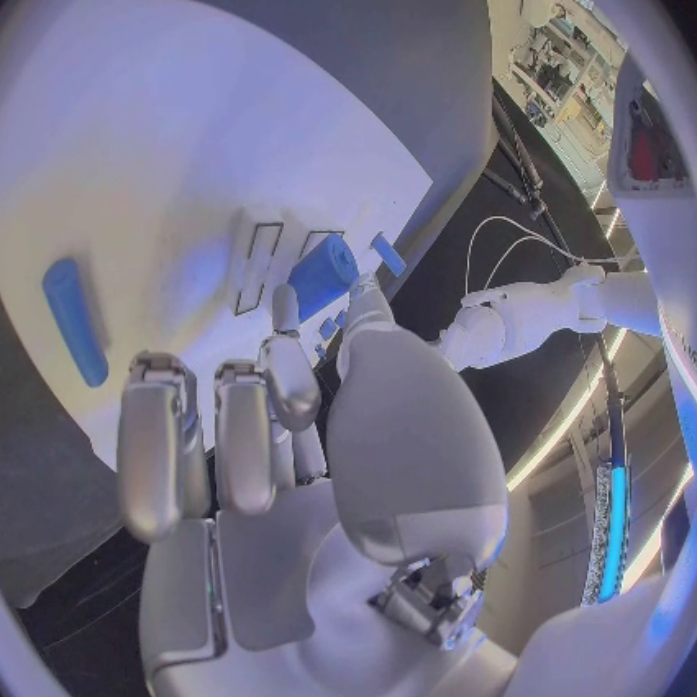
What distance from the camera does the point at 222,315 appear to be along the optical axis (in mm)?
131

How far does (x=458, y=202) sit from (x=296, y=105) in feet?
1.951

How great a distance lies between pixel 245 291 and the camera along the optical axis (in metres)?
0.120

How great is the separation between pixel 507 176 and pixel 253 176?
2.561ft

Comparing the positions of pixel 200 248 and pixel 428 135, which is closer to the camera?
pixel 200 248

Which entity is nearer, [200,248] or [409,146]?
[200,248]

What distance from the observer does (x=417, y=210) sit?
303mm

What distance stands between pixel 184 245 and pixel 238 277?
3.6 centimetres

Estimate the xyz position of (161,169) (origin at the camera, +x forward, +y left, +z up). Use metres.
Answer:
(0.050, 0.064, 0.051)

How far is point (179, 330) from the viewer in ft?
0.346

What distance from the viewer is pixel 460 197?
0.488m

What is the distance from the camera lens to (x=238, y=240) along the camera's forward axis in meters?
0.101

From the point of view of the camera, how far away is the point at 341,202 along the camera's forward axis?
5.93 inches

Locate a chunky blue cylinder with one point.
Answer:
(323, 276)

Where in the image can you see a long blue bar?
[74, 322]

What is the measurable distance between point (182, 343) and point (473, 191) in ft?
2.473

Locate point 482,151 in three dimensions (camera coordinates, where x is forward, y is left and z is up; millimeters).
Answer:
(363, -299, 340)

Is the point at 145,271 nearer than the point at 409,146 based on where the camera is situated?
Yes

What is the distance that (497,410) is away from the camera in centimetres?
81.9
